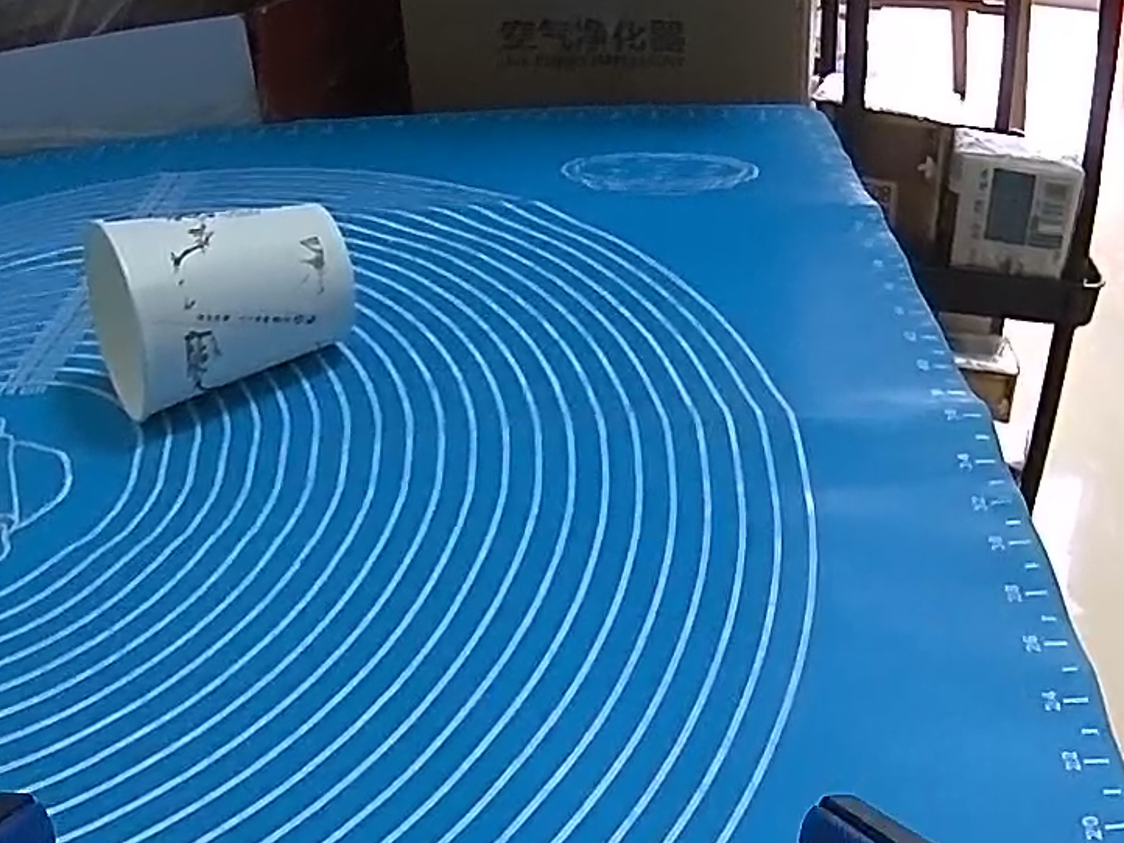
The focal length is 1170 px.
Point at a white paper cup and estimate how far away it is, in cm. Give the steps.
Position in the image: (195, 303)
Endpoints: (213, 214), (230, 382)
Apparent size = √((230 - 213)² + (382 - 214)²) = 169 px
Real size ≈ 5.6 cm
Distance from the camera = focal length × real size / apparent size = 1170 × 5.6 / 169 = 38.8 cm
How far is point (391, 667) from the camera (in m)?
0.289
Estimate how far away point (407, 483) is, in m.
0.348
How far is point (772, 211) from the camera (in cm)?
48.3
